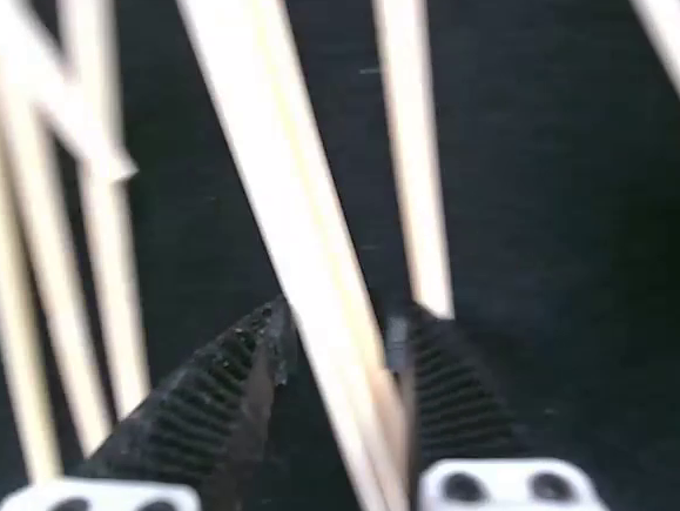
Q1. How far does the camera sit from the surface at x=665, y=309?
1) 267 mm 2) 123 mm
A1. 2

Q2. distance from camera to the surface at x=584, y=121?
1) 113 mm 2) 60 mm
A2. 1

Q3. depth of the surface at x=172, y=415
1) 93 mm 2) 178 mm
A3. 1

